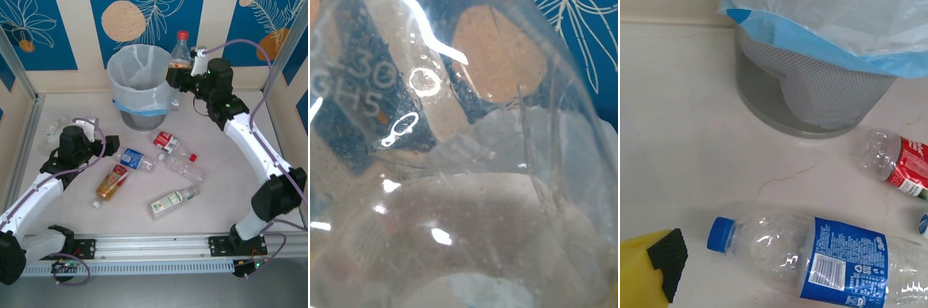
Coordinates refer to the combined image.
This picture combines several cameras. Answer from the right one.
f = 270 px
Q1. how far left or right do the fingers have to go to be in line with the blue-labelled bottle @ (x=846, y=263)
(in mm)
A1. The left/right gap between the gripper fingers and the blue-labelled bottle @ (x=846, y=263) measures 30 mm to the right.

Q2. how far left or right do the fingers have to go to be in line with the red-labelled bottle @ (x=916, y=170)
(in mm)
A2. The left/right gap between the gripper fingers and the red-labelled bottle @ (x=916, y=170) measures 126 mm to the right.

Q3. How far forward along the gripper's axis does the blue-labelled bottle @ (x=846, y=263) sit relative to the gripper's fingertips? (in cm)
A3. Moving straight along its axis, the tool tip reaches the level of the blue-labelled bottle @ (x=846, y=263) after 11 cm.

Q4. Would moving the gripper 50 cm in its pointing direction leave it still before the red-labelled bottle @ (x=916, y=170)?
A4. no

